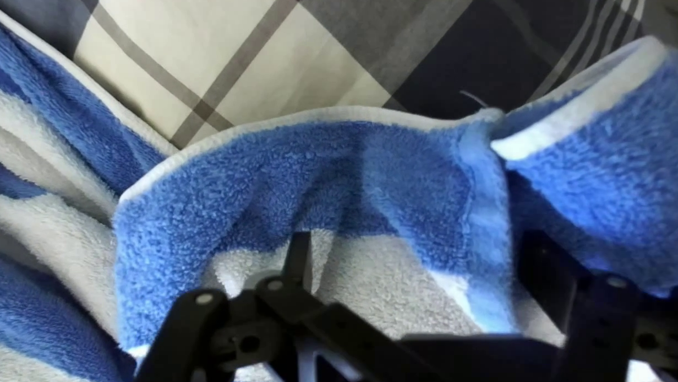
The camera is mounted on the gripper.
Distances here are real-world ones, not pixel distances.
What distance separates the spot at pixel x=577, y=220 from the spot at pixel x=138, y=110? 9.0 inches
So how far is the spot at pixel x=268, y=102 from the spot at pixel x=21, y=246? 6.6 inches
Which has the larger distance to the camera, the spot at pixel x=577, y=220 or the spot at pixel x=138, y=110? the spot at pixel x=138, y=110
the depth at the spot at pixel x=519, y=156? 5.9 inches
